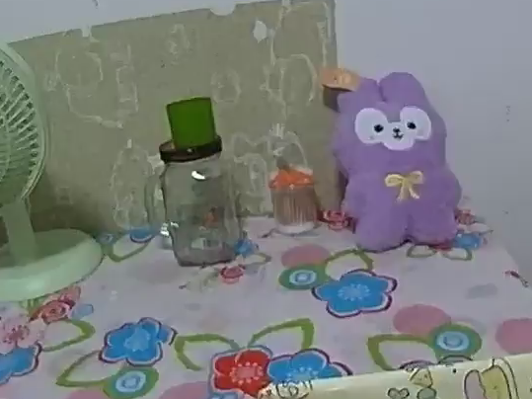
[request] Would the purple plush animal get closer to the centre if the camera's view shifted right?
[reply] Yes.
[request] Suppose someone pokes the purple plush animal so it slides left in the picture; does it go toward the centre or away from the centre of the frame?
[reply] Toward the centre.
